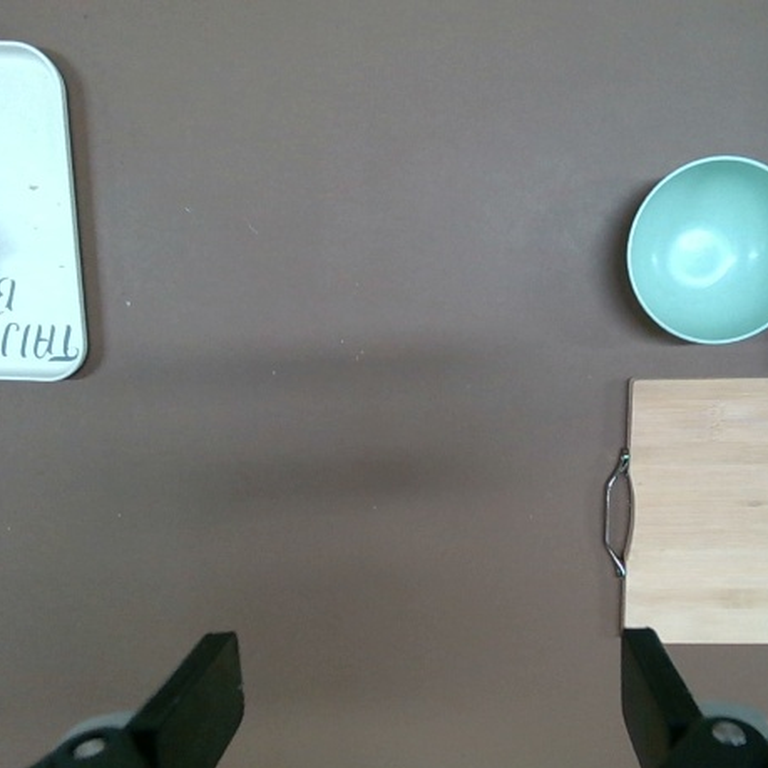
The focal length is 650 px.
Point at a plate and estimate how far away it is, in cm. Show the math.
Position in the image: (9, 260)
Edges: (11, 42), (11, 378)
Apparent size = 378 - 42 = 336 px
Actual size ≈ 26.8 cm
Distance = focal length × actual size / apparent size = 650 × 26.8 / 336 = 51.8 cm
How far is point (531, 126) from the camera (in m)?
0.50
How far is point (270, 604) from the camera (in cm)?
58.3
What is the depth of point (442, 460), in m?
0.55
